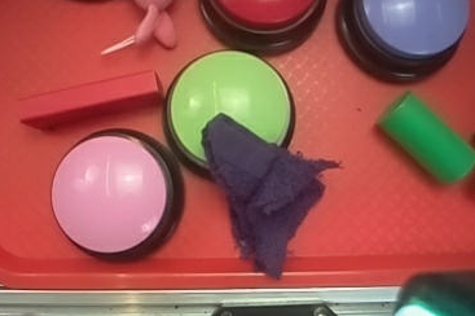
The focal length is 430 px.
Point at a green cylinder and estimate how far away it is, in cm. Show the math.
Pixel: (427, 136)
Edges: (391, 106), (468, 176)
Span in the image = √((468 − 391)² + (176 − 106)²) = 104 px
Physical span ≈ 6.7 cm
Distance = focal length × physical span / span in the image = 430 × 6.7 / 104 = 27.7 cm
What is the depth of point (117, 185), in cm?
25.7
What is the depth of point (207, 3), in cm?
27.2
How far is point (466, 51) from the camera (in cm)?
29.3
